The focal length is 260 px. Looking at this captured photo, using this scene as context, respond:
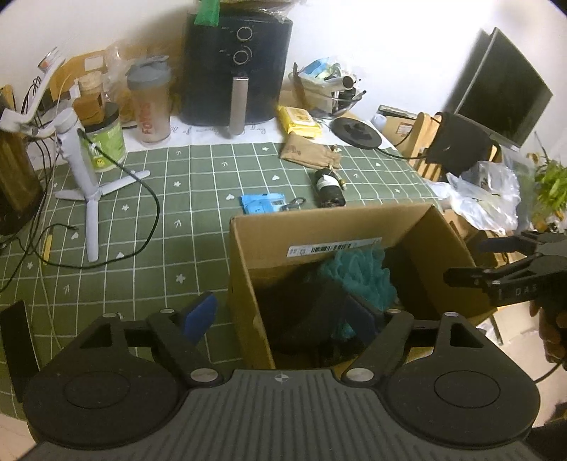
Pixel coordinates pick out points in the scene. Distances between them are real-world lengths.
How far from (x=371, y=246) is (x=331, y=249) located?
0.216ft

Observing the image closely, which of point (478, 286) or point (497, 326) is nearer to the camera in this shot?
point (478, 286)

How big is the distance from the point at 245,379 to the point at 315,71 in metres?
0.711

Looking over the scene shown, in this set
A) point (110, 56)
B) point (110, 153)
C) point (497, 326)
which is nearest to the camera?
point (110, 153)

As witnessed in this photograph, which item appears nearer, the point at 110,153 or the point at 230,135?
the point at 110,153

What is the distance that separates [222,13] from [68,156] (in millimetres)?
390

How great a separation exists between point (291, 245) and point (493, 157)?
929mm

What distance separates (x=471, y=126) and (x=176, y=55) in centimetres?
98.0

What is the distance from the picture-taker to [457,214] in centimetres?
67.8

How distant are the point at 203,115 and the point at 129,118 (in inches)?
8.01

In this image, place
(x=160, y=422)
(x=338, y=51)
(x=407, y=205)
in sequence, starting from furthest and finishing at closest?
(x=338, y=51) → (x=407, y=205) → (x=160, y=422)

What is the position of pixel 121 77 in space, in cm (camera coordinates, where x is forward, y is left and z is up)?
(49.3, 41.4, 41.2)

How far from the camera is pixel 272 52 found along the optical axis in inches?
18.51

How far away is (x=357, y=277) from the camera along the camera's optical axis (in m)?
0.269

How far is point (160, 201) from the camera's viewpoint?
42.9 cm

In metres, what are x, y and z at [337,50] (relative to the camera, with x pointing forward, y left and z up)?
(0.786, -0.211, 0.692)

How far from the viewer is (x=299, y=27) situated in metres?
0.693

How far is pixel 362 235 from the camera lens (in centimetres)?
30.4

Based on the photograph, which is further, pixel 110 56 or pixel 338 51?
pixel 338 51

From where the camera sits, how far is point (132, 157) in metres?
0.484

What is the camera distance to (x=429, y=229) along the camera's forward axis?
1.020 feet

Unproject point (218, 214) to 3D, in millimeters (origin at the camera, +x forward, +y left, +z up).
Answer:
(437, 106, 38)

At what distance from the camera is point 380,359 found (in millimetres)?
64
